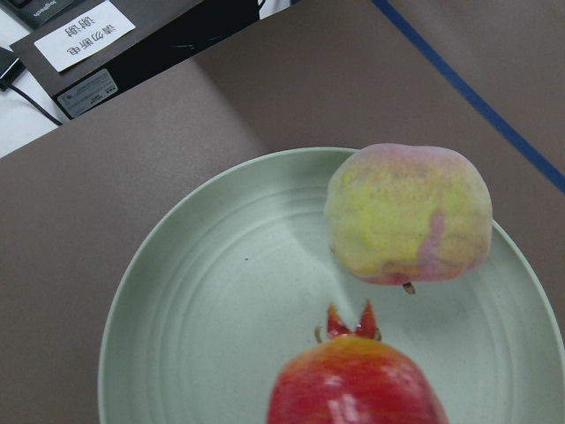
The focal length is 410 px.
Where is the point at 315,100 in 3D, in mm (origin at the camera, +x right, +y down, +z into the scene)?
(24, -80, 295)

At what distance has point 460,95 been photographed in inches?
11.51

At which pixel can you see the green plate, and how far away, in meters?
[222, 299], 0.238 meters

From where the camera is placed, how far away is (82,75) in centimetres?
35.3

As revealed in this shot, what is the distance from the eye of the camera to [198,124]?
0.951 feet

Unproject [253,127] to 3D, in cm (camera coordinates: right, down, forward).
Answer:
(-2.0, -5.8, 28.7)

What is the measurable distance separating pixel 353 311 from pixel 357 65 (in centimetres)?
18.2

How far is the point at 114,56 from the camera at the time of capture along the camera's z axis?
0.358 metres

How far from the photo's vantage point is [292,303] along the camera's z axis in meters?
0.237

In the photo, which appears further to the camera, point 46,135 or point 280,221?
point 46,135

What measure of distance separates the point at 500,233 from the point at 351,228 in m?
0.093

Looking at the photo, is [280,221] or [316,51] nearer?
[280,221]

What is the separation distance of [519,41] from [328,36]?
14.6cm

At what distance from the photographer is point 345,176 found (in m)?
0.196

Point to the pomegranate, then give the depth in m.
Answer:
[353, 383], 0.162 m

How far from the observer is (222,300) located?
23.8 cm

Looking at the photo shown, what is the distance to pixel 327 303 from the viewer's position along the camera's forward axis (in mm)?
236

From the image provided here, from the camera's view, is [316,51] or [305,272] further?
[316,51]

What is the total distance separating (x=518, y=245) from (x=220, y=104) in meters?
0.219
